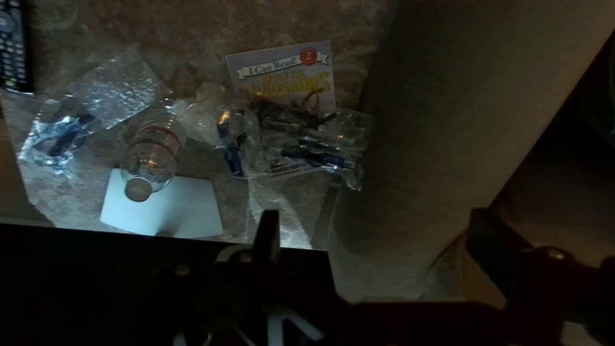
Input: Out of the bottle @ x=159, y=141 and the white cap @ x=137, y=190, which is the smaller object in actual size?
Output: white cap
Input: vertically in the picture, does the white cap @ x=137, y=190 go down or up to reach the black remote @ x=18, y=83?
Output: up
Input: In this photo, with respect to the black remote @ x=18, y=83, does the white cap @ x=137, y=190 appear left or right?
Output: right
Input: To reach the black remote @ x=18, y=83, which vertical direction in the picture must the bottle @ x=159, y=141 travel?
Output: up
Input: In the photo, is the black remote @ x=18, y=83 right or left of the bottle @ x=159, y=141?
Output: left
